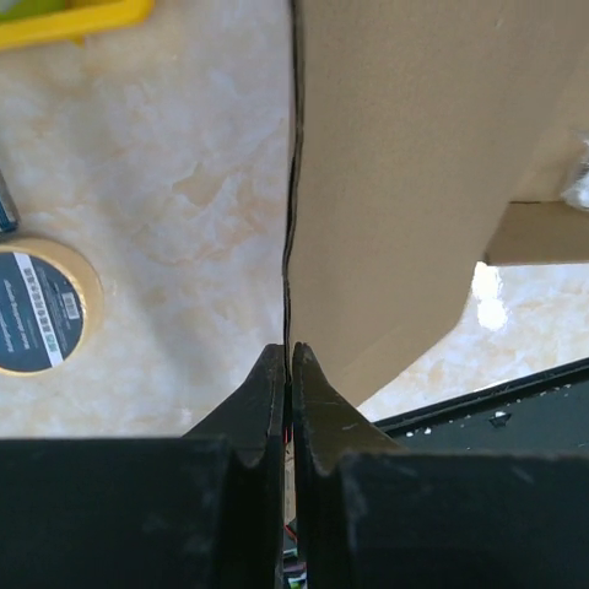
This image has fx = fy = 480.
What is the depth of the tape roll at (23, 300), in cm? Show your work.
Physical span ≈ 10.0 cm
Opposite edges: (7, 241), (42, 370)
Span in the image = √((42 − 7)² + (370 − 241)²) = 134 px
Distance from the camera = focal length × physical span / span in the image = 480 × 10.0 / 134 = 35.8 cm
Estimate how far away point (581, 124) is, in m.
0.337
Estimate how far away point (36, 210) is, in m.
0.371
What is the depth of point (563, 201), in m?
0.370
